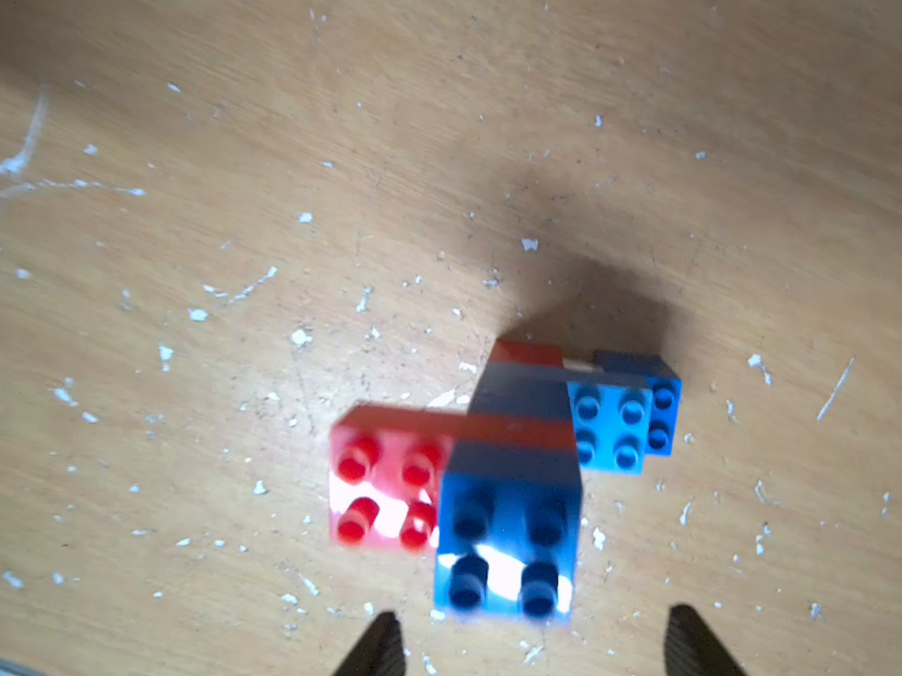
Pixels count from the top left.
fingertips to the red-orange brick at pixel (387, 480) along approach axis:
37 mm.
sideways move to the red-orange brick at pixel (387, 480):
Left 35 mm.
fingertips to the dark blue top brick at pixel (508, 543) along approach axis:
17 mm.
